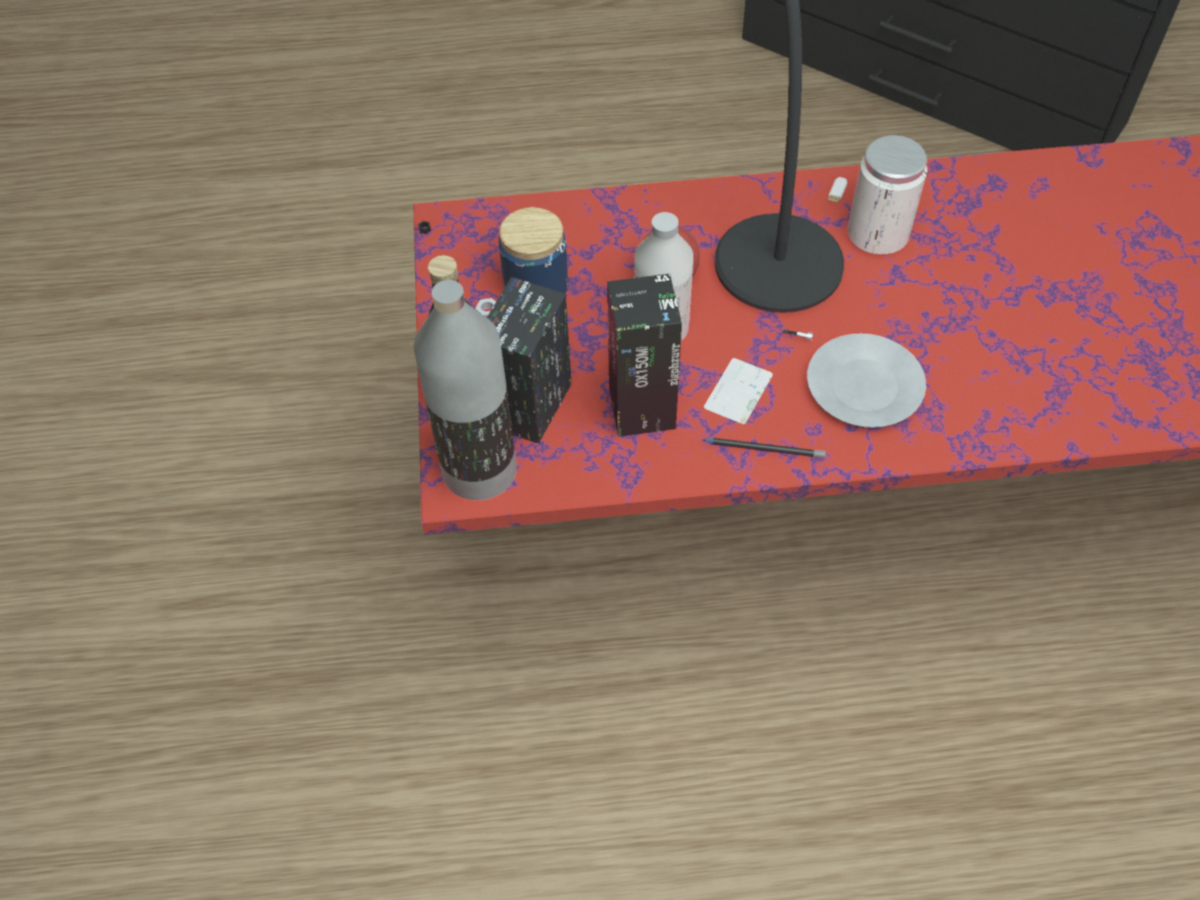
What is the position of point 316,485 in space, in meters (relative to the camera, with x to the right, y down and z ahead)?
(-0.503, 0.063, 2.184)

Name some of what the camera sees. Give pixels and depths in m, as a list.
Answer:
- jar (534, 249): 1.494 m
- plug (837, 190): 1.680 m

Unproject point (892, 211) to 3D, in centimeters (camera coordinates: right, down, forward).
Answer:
(36.9, -30.1, 155.3)

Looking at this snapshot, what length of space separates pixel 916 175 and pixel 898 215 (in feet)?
0.201

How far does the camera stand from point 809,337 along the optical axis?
1536 millimetres

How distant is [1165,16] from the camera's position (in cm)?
234.1

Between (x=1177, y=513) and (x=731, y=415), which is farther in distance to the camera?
(x=1177, y=513)

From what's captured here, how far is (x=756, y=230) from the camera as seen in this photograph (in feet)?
5.342

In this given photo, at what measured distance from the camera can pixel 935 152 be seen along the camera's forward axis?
263.2 centimetres

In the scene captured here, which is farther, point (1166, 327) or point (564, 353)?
point (1166, 327)

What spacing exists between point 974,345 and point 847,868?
31.12 inches

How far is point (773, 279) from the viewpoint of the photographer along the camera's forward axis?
5.181 ft

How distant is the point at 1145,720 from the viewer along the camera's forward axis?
1.911 metres

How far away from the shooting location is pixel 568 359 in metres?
1.464

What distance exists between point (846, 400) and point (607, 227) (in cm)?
41.3

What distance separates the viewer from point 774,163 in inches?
103.23

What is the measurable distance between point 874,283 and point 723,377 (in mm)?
254

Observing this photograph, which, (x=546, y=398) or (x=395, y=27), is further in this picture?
(x=395, y=27)
